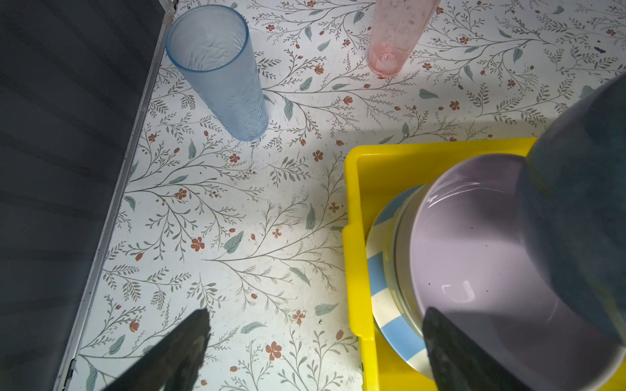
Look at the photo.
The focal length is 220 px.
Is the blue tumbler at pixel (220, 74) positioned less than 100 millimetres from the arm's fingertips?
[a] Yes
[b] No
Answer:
b
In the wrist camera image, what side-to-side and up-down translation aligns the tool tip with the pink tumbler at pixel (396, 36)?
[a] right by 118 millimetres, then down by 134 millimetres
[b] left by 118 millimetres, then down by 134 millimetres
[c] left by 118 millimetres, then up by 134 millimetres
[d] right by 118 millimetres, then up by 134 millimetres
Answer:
d
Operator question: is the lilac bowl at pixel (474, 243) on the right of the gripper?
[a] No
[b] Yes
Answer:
b
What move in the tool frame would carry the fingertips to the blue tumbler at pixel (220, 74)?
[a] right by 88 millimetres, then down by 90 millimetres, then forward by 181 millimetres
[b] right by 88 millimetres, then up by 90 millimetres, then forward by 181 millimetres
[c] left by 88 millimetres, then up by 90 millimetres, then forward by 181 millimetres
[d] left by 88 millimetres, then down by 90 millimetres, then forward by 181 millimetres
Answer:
c
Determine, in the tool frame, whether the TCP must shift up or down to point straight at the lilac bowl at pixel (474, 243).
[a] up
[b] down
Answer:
b
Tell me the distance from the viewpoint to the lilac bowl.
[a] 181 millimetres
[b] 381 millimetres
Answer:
a
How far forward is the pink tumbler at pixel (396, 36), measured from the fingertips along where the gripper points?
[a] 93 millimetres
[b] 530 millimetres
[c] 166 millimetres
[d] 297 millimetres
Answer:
d
